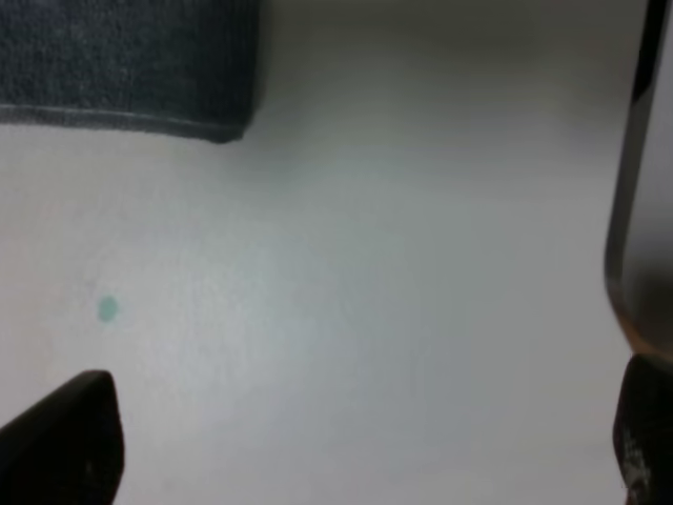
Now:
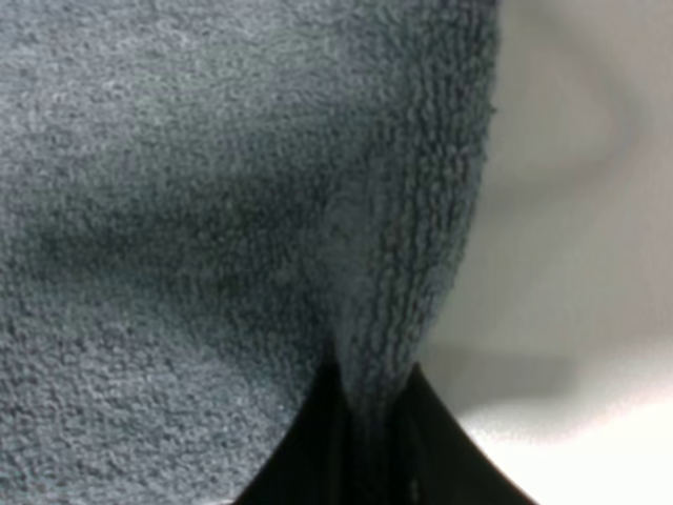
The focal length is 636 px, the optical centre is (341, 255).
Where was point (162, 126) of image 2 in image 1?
out of view
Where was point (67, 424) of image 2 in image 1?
out of view
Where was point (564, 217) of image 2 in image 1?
out of view
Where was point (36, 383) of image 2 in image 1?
out of view
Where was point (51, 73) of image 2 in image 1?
out of view
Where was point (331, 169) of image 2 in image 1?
out of view
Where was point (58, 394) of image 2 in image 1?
out of view
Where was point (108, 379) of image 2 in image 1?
out of view
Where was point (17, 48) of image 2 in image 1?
out of view
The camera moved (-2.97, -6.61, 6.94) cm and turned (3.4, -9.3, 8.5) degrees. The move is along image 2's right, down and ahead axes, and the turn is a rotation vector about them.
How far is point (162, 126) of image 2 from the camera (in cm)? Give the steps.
In image 1: out of view, so can't triangulate
Depth by eye ≈ 10.6 cm
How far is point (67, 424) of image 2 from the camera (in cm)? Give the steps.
In image 1: out of view, so can't triangulate
Depth by eye ≈ 11.3 cm
